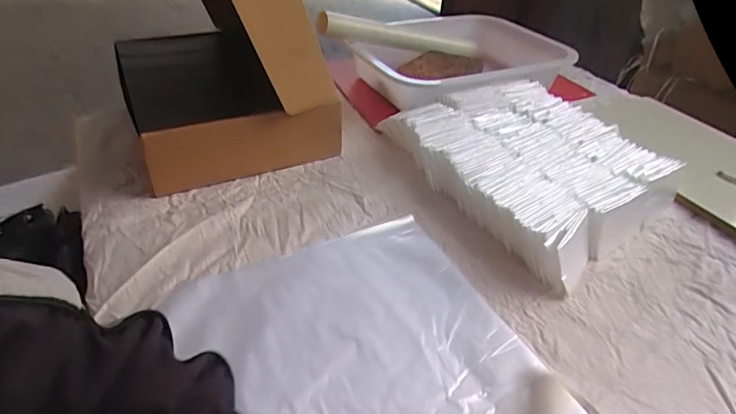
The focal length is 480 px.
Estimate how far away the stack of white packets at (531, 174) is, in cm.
66.1
